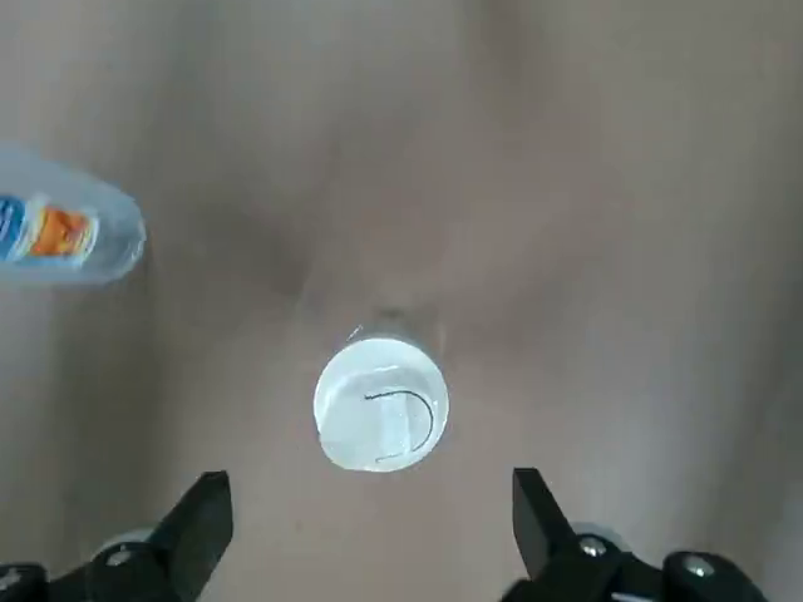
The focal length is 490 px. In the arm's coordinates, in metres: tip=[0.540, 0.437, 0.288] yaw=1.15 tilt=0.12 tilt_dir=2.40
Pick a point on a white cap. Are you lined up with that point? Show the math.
White cap: at (378, 417)
Going straight down, the gripper lands at: (378, 449)
Error right in the image ≈ 0.000 m
Error up in the image ≈ 0.012 m
Image right, in the arm's axes = (cos(yaw), sin(yaw)) = (cos(1.15), sin(1.15)) = (0.408, 0.913)
Image up, in the arm's axes = (-sin(yaw), cos(yaw)) = (-0.913, 0.408)
Move = error right × image right + error up × image up = 0.000 × (0.408, 0.913) + 0.012 × (-0.913, 0.408) = (-0.011, 0.005) m
Goal = tip + move = (0.540, 0.437) + (-0.011, 0.005) = (0.529, 0.442) m
Length of the move = √((-0.011)² + 0.005²) = 0.012 m
Lined up (within 0.02 m)? 0.012 < 0.02, so yes
